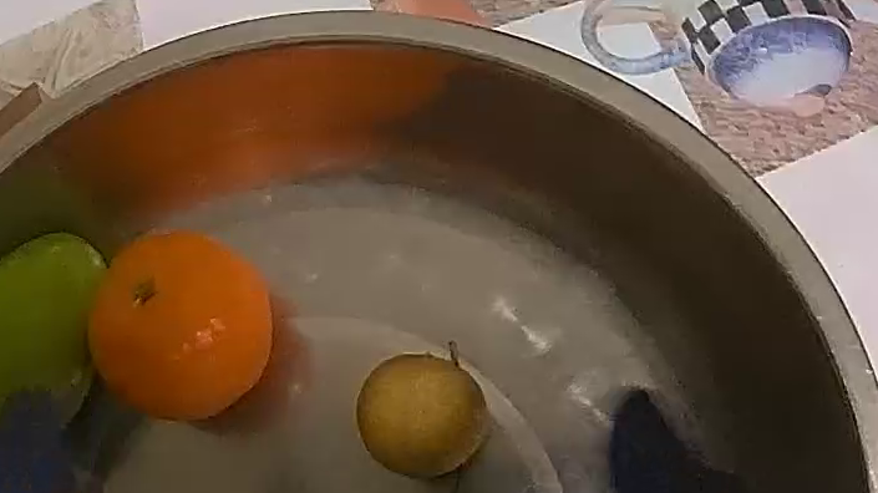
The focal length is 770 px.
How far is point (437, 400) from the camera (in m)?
0.137
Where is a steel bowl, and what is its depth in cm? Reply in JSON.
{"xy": [430, 186], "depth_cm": 17.1}
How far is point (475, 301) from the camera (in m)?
0.163
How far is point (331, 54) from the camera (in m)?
0.164
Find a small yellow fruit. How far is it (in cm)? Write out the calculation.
Pixel: (424, 411)
Edges: (358, 422), (485, 408)
Size in pixels = sqrt((485 - 358)^2 + (422 - 408)^2) = 128 px
Actual size: about 2.4 cm
Depth = focal length * actual size / size in pixels = 770 * 2.4 / 128 = 14.4 cm
